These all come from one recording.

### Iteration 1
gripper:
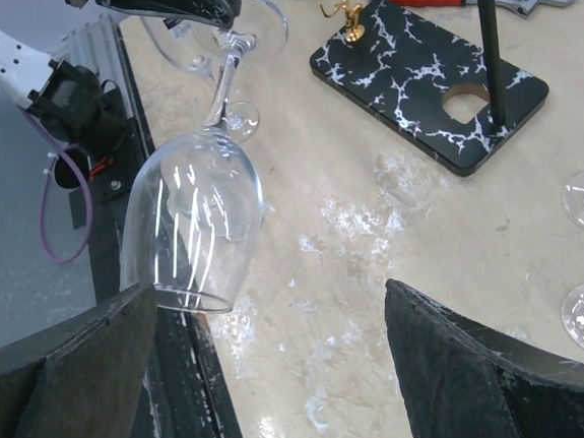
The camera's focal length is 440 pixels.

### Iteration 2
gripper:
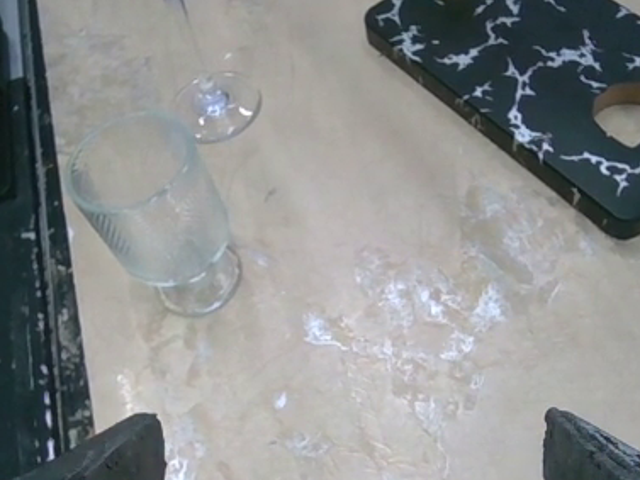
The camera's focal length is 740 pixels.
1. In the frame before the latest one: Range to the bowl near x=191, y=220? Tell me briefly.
24 cm from the camera.
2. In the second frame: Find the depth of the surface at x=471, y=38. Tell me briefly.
I'd say 53 cm.
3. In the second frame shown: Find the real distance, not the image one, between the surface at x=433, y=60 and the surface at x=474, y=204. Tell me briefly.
Just about 12 cm.
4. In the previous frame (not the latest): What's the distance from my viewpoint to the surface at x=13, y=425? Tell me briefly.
The camera is 6 cm from the surface at x=13, y=425.
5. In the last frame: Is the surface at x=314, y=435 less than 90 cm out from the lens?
yes
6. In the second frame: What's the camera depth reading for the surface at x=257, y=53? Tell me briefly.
Maybe 59 cm.
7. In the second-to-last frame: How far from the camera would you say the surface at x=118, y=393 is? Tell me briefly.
It's 11 cm away.
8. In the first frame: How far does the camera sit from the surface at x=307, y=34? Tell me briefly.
Maybe 64 cm.
